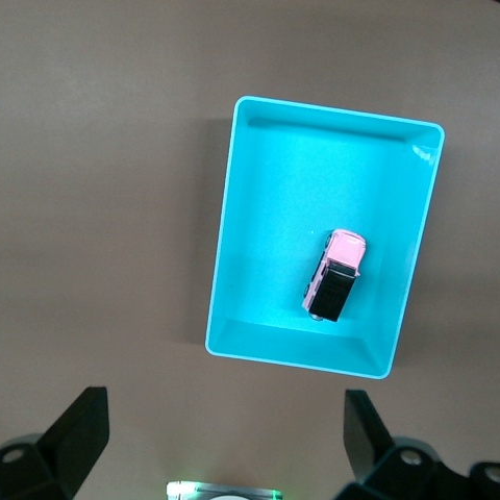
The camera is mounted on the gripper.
[INFO] length (the car) (centimetres): 12.9
[INFO] object width the car (centimetres): 5.5
[INFO] the car depth estimate (centimetres): 54.0
